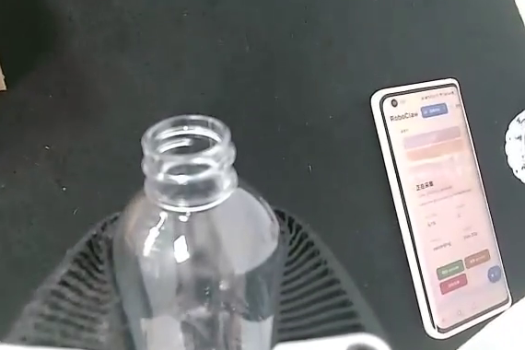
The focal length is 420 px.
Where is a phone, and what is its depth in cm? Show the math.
Position in the image: (443, 206)
Opposite edges: (411, 85), (471, 326)
Apparent size = √((471 − 411)² + (326 − 85)²) = 248 px
True size ≈ 15.8 cm
Depth = focal length × true size ÷ apparent size = 420 × 15.8 ÷ 248 = 26.8 cm
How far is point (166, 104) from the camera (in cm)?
22.2
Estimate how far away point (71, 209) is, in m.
0.202
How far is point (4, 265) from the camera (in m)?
0.191
